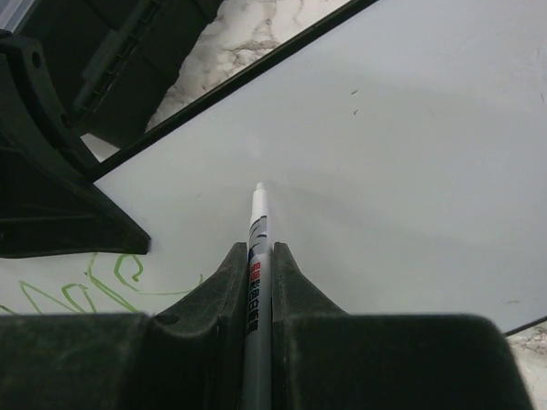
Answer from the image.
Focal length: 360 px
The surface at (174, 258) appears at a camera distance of 228 mm.
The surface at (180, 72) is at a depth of 566 mm.
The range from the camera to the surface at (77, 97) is 442 mm.
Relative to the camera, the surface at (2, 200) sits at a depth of 174 mm.
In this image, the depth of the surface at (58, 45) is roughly 409 mm.
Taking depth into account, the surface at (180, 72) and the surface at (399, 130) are 459 mm apart.
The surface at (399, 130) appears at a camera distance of 197 mm.
